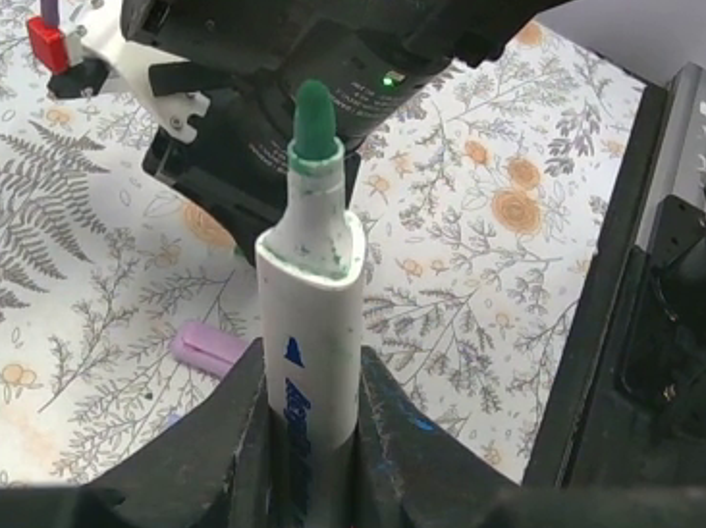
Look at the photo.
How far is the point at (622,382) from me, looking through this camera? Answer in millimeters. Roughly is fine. 494
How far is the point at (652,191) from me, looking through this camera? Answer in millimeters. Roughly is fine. 618
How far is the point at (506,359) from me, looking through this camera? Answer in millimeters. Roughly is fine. 481
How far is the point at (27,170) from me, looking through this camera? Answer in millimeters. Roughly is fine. 444
